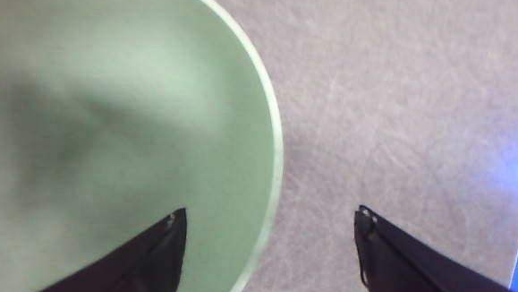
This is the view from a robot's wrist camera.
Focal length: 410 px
(1) Are my fingertips within 0.2 m of the green bowl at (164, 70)? Answer yes or no.
Solution: yes
